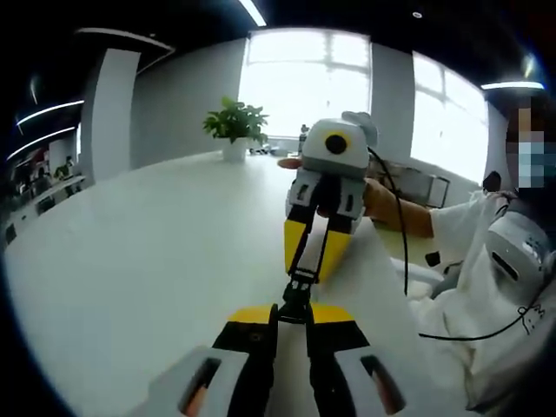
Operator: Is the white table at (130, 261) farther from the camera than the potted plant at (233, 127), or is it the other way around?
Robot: the potted plant
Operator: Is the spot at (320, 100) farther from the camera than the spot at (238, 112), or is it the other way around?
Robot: the spot at (320, 100)
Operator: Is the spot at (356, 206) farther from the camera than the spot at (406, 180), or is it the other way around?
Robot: the spot at (406, 180)
